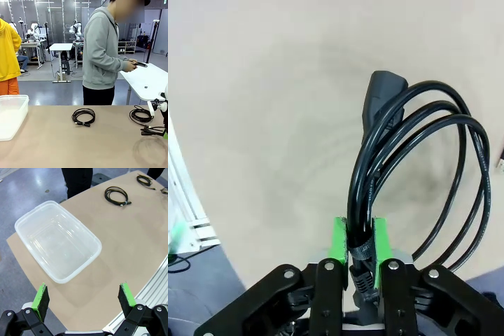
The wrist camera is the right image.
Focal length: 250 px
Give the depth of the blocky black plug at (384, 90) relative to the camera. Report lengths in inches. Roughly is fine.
5 inches
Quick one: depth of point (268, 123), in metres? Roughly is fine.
0.23 metres
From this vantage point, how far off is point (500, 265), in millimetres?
287 millimetres
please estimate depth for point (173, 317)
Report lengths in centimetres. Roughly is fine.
168 centimetres
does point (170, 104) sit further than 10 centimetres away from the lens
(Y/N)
Y
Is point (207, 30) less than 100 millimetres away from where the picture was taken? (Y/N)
N
